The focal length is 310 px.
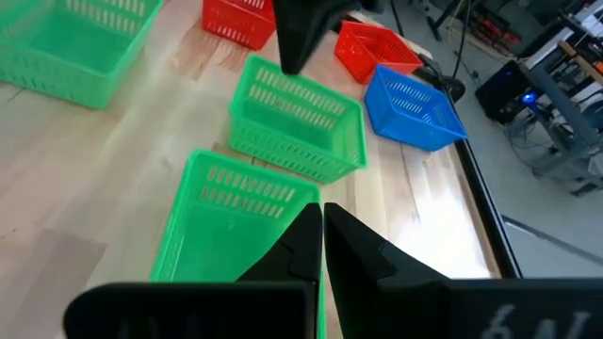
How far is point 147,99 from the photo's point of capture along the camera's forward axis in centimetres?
31.8

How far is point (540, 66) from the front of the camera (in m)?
3.184

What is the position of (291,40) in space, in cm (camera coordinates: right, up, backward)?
(-0.7, 10.2, -24.5)

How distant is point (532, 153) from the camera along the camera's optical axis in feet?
9.932

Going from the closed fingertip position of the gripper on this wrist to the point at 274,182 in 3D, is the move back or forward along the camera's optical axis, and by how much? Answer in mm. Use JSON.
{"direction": "forward", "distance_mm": 158}

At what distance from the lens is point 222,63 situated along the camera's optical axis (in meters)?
0.410

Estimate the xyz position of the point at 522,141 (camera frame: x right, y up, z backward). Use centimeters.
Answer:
(227.3, 27.3, -310.1)

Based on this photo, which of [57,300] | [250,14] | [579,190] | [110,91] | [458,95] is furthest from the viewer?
[579,190]

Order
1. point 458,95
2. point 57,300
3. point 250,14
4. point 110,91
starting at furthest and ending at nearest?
point 458,95
point 250,14
point 110,91
point 57,300

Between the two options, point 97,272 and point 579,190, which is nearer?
point 97,272

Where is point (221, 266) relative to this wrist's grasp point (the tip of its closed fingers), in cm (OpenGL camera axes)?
(-7.5, -6.4, -14.6)

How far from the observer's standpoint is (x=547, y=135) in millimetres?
3221

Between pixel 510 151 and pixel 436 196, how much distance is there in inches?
120.18

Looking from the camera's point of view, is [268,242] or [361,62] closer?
[268,242]

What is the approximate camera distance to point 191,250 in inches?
9.87

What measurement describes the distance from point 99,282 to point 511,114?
3.820 metres

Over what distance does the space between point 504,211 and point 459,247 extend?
222.4cm

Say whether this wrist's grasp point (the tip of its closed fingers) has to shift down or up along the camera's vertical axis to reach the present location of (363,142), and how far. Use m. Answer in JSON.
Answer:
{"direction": "up", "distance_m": 0.047}

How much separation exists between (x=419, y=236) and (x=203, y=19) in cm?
41.1

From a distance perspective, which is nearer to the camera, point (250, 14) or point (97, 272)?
point (97, 272)

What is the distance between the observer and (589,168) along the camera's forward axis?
2895 mm

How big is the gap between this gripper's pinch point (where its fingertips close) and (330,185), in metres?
0.257

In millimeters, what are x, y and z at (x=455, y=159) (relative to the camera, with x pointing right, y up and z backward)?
(276, 16, -541)

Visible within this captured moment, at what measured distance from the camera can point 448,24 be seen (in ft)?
13.941

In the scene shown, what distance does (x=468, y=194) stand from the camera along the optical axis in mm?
491

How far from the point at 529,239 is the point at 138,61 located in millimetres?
2606
